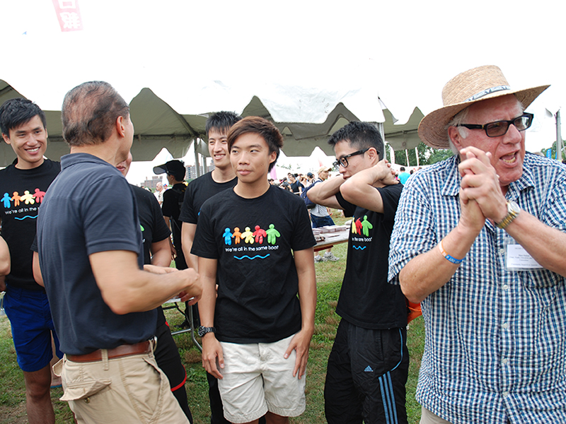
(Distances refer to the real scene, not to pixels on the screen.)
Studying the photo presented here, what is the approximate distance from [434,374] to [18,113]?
9.69 ft

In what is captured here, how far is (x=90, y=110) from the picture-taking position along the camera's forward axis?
1.45 m

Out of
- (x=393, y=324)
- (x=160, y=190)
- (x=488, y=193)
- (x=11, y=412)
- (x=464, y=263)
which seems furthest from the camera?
(x=160, y=190)

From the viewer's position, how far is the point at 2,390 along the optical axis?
11.8 ft

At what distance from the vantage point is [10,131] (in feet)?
8.25

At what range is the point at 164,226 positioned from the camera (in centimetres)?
251

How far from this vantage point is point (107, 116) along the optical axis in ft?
4.85

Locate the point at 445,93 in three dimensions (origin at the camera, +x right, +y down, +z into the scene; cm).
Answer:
(66, -48, 149)

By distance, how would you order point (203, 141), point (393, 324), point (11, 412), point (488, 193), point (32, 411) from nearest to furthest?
point (488, 193) < point (393, 324) < point (32, 411) < point (11, 412) < point (203, 141)

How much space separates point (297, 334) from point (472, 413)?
3.39 ft

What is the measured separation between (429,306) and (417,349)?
117 inches

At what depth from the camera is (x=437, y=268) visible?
3.91 ft

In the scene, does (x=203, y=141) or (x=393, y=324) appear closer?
(x=393, y=324)

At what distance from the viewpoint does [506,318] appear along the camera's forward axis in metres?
1.26

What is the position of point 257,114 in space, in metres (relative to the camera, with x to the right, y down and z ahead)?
(-0.38, -1.47, 5.55)

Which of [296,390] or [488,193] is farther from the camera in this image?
[296,390]

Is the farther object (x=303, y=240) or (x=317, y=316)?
(x=317, y=316)

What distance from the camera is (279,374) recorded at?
2.08 metres

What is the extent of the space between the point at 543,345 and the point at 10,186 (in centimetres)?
309

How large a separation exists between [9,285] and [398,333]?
2650 millimetres

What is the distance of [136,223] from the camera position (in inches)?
55.4

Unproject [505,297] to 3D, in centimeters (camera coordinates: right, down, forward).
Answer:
(76, 29, 126)

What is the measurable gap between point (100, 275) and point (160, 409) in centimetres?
67
